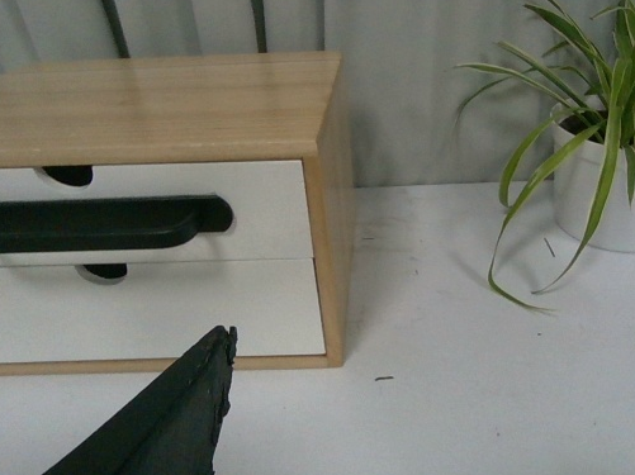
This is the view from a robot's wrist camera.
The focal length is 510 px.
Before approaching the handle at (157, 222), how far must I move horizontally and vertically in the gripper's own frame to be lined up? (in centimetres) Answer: Left 15.2 centimetres, down 9.9 centimetres.
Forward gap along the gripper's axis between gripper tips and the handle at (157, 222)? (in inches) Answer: Roughly 8.1 inches.
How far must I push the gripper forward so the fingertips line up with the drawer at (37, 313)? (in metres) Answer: Roughly 0.230 metres.
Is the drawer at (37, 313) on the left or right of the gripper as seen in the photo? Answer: Left.
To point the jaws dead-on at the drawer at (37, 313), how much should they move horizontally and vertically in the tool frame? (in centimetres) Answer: Left 28.1 centimetres, down 19.9 centimetres.
